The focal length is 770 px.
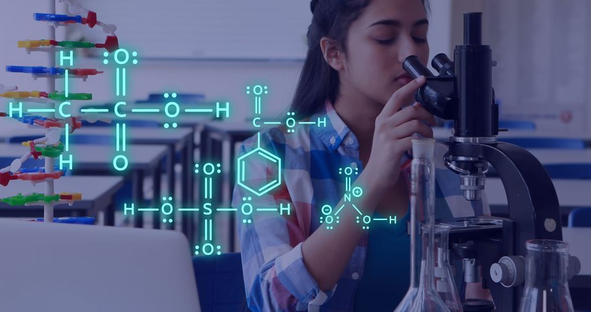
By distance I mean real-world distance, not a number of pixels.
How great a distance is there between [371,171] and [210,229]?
0.28 metres

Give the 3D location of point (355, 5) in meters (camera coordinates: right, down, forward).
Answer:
(0.09, -0.22, 1.13)

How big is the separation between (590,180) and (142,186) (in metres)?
1.55

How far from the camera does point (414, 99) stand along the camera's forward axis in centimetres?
96

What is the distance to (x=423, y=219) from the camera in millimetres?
754

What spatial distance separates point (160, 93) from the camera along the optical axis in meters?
1.23

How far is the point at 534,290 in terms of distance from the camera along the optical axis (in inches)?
29.2

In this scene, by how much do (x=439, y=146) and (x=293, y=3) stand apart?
5239 millimetres

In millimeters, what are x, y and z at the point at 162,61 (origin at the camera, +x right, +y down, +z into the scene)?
(-1013, -716, 5851)

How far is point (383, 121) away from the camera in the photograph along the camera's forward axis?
3.15 ft

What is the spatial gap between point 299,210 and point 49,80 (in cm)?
41

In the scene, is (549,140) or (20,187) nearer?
(20,187)

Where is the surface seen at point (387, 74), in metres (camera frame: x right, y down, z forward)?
(0.13, -0.11, 1.05)

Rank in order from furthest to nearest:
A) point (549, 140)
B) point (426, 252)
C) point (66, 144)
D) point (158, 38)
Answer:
point (158, 38) > point (549, 140) > point (66, 144) > point (426, 252)

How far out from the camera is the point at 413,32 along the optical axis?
3.47ft

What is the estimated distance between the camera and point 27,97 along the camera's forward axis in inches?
40.3

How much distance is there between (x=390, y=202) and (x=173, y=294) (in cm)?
53

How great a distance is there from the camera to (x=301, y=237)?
1180mm

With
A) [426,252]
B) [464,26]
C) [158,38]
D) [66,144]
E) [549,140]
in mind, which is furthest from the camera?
[158,38]

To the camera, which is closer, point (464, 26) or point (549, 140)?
point (464, 26)

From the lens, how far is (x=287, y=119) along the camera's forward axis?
1173mm

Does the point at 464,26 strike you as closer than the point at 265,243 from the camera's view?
Yes

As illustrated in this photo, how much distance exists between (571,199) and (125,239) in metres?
1.87
